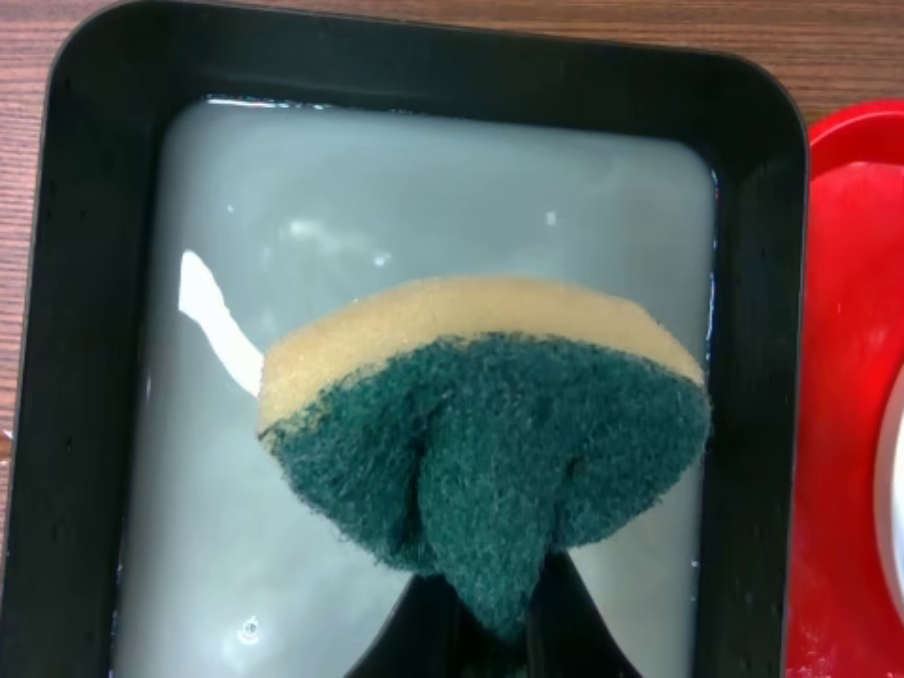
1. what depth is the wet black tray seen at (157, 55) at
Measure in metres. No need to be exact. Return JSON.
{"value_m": 0.16}
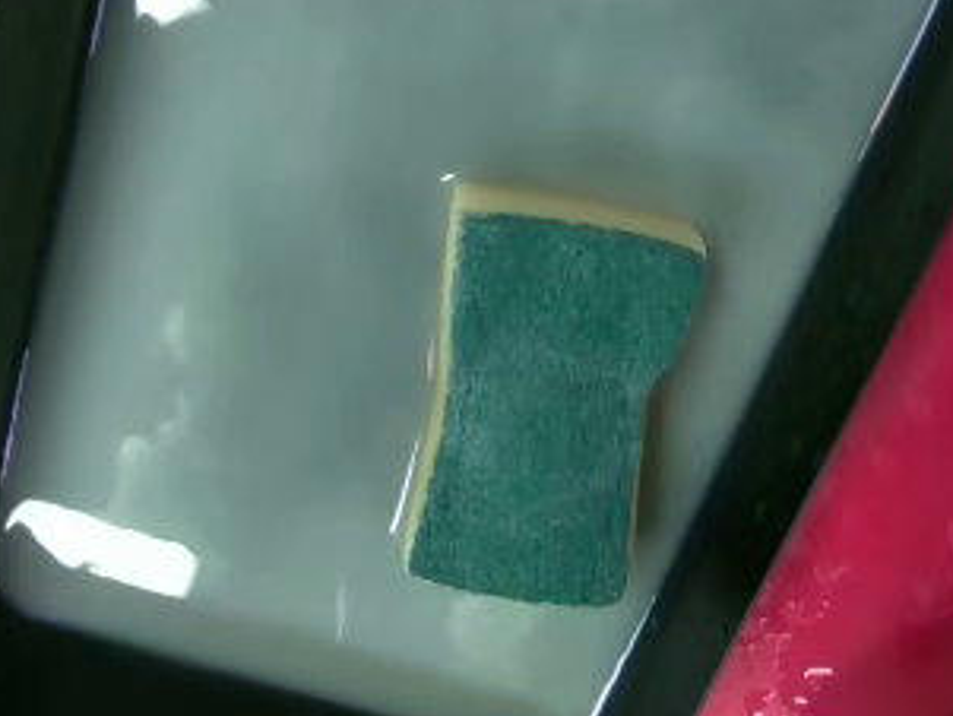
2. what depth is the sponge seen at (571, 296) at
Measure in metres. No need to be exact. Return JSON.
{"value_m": 0.22}
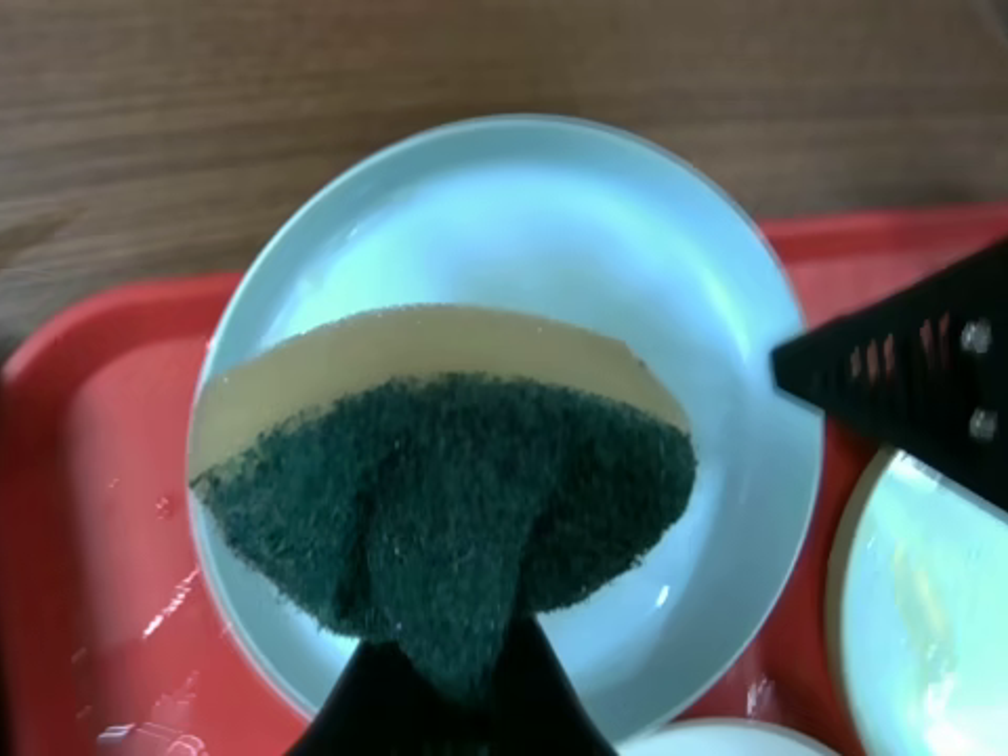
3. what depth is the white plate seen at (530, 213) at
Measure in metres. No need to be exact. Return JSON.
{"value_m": 0.21}
